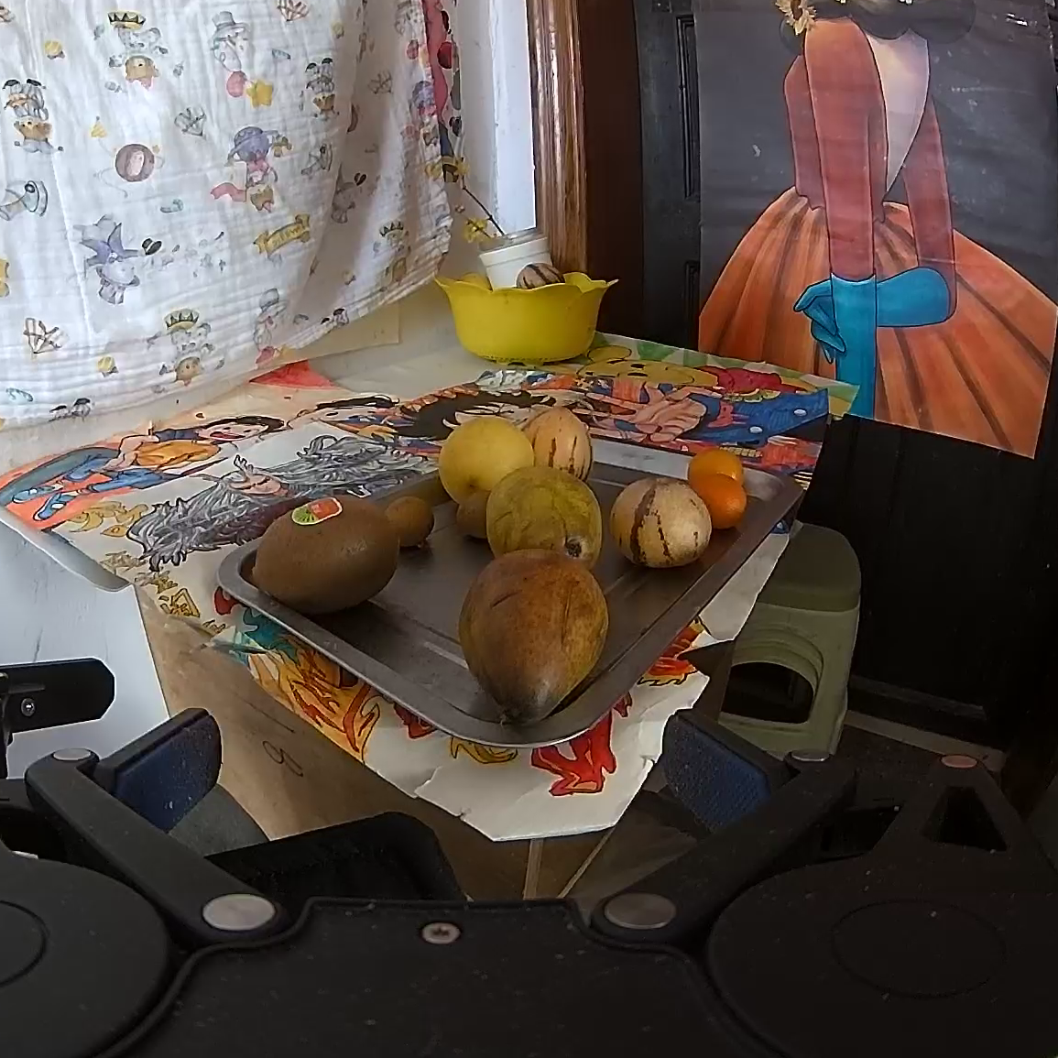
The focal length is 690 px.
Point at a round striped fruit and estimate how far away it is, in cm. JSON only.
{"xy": [659, 519], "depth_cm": 31.2}
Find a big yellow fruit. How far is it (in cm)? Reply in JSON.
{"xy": [481, 453], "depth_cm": 38.2}
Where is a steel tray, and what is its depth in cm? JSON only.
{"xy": [399, 639], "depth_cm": 28.4}
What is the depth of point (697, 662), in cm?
26.5
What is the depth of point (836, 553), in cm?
88.7
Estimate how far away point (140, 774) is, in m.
0.096
